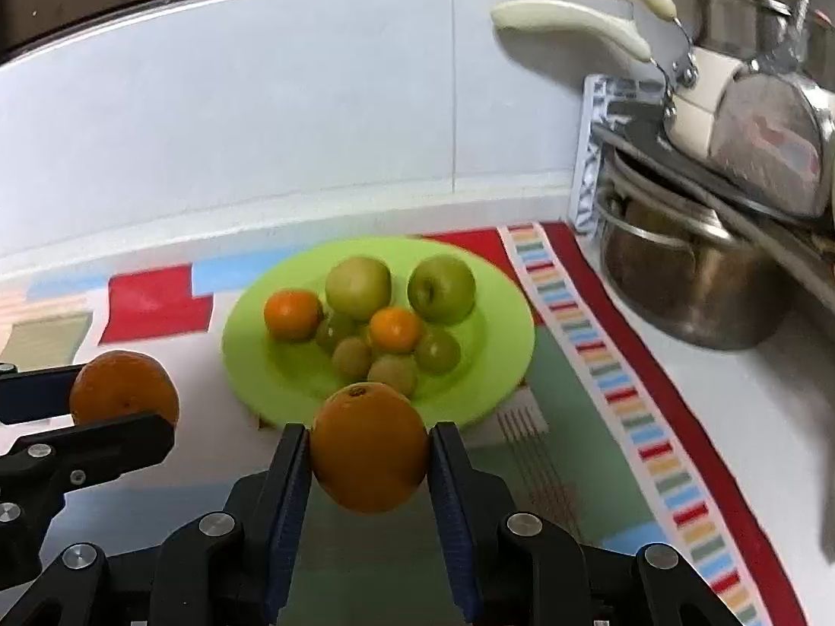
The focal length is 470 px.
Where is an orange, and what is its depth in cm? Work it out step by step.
Location: (368, 436)
Opposite edges: (323, 403), (413, 492)
Apparent span = √((413 − 323)² + (492 − 403)²) = 127 px
Real span ≈ 3.1 cm
Depth = focal length × real span ÷ apparent span = 470 × 3.1 ÷ 127 = 11.5 cm
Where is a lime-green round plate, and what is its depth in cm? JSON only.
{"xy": [284, 382], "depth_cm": 29.7}
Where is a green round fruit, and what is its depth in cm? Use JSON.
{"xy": [436, 354], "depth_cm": 29.3}
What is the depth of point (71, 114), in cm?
32.1
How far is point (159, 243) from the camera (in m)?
0.399
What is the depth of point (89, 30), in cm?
30.0
